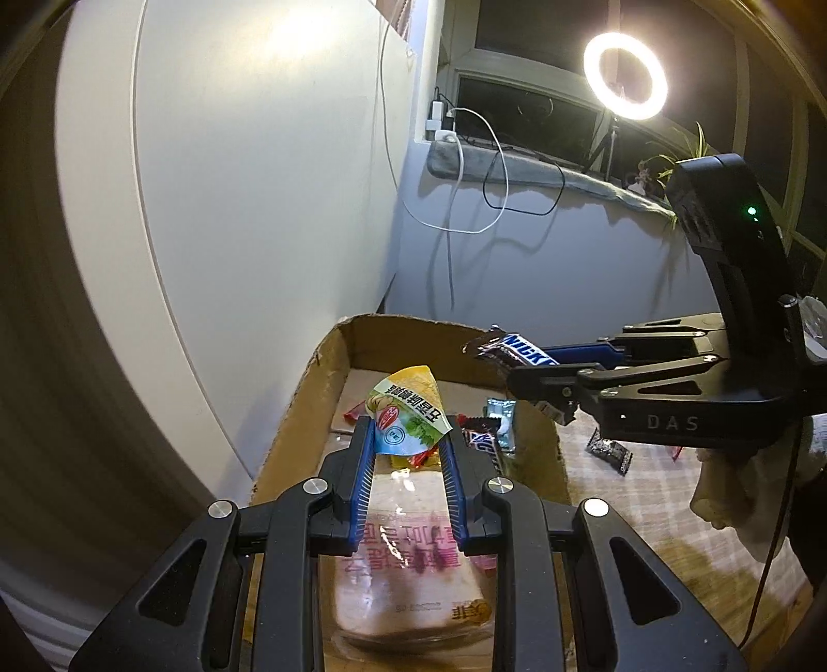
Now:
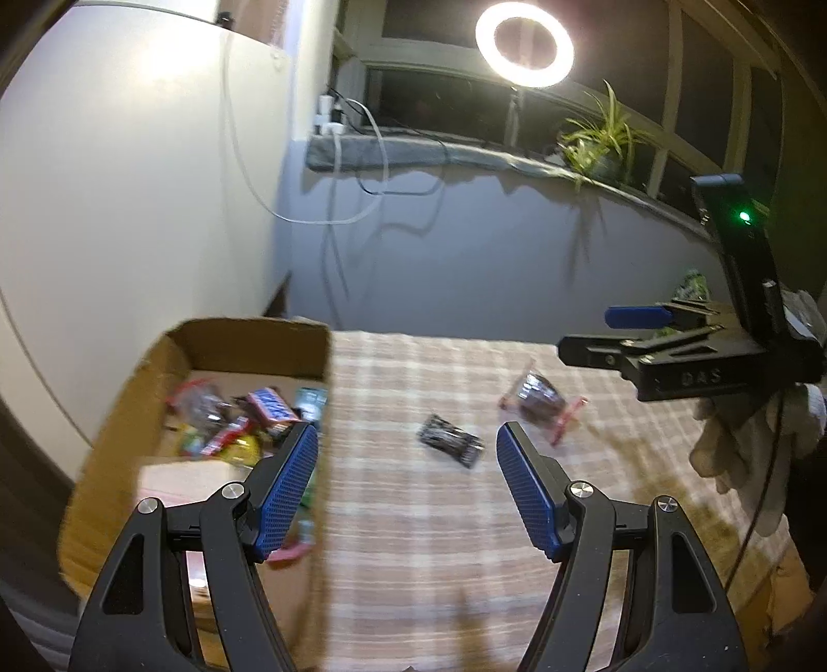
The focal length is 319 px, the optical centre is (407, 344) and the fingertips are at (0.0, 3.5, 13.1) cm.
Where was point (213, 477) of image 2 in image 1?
[428, 488]
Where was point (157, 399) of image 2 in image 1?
[325, 399]
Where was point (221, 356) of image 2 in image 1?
[381, 355]
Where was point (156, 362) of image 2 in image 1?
[326, 358]
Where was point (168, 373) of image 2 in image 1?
[335, 371]
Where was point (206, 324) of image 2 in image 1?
[376, 320]
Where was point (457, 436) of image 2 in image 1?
[616, 448]
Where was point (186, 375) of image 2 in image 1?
[347, 374]
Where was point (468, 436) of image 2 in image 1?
[623, 448]
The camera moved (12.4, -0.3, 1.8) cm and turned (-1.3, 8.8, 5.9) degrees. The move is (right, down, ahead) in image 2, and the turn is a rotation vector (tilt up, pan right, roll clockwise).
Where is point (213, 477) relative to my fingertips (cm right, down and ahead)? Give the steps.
Same point in image 1: (428, 488)
Lens distortion: too large to triangulate
Depth by eye ~ 16.8 cm
Right of the camera ~ -12.8 cm
Down from the camera ~ 8.8 cm
From the fingertips = (right, down, depth) - fingertips = (-12.8, 8.8, 16.8) - (0.0, 3.5, 13.1) = (-12.8, 5.3, 3.7) cm
Between the fingers? no
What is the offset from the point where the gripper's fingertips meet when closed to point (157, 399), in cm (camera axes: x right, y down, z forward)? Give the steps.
Same point in image 1: (325, 399)
Lens distortion: too large to triangulate
Depth by eye ~ 21.3 cm
Right of the camera ~ -22.0 cm
Down from the camera ~ 4.9 cm
From the fingertips = (right, down, depth) - fingertips = (-22.0, 4.9, 21.3) - (0.0, 3.5, 13.1) = (-22.0, 1.4, 8.2) cm
Between the fingers? no
